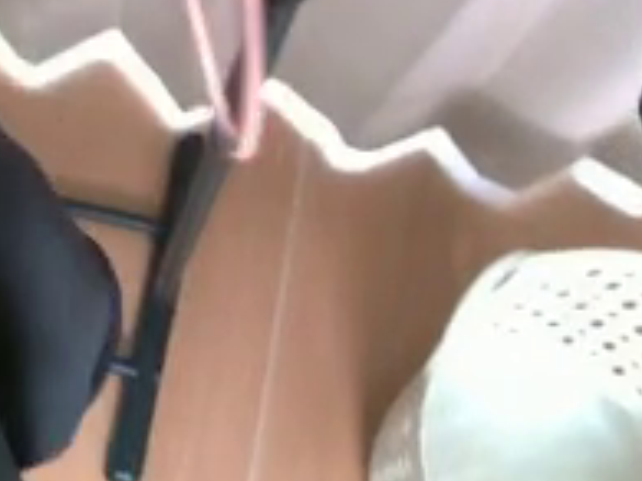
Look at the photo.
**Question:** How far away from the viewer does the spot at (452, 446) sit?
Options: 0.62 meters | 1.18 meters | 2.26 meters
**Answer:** 1.18 meters

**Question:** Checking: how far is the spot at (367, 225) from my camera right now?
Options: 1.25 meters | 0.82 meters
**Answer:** 1.25 meters

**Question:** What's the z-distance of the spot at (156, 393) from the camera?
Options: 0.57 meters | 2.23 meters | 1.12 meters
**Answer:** 1.12 meters

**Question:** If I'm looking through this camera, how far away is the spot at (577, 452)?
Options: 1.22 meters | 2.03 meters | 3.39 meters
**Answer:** 1.22 meters

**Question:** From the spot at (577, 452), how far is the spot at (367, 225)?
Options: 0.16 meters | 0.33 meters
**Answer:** 0.33 meters

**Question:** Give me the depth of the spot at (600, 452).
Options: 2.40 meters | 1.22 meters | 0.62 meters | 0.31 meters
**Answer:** 1.22 meters

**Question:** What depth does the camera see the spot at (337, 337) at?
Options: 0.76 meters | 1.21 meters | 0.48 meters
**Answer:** 1.21 meters

